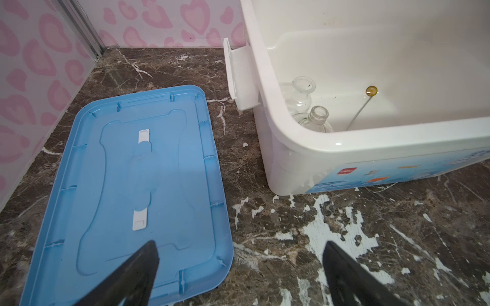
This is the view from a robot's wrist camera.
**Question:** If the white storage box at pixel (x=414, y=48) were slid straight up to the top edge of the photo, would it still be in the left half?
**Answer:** No

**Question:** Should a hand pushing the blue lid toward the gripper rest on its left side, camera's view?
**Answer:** Yes

